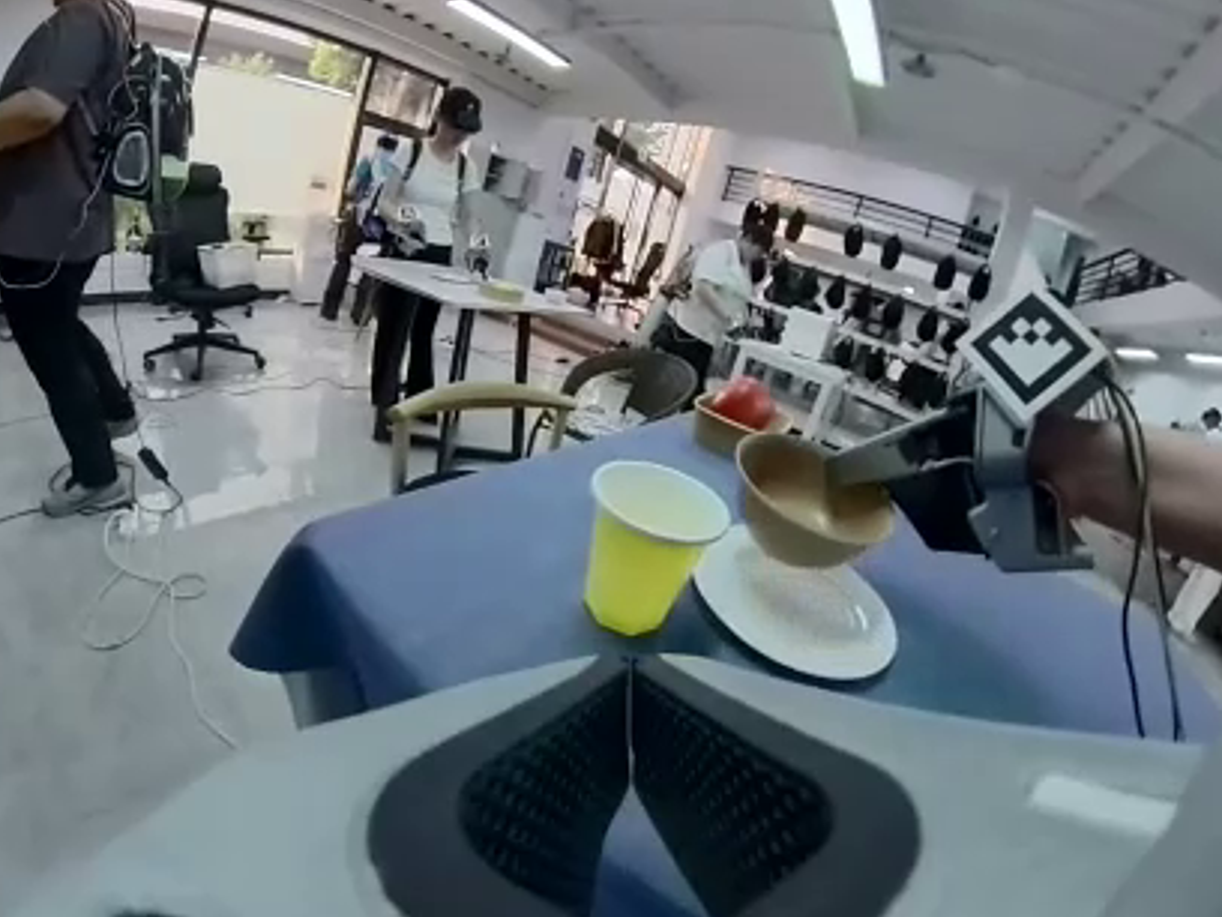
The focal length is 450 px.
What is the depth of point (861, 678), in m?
0.247
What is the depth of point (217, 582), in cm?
94.0
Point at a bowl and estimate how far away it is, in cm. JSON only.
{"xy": [813, 498], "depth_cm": 31.7}
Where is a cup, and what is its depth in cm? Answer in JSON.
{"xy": [651, 540], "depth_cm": 20.8}
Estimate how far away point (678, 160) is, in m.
5.090
